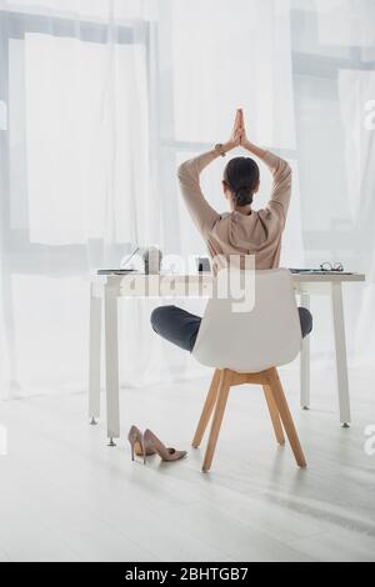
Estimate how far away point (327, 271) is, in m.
2.536
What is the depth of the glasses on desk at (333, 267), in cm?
263.1
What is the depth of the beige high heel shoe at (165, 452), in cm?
209.4
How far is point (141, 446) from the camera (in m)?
2.137
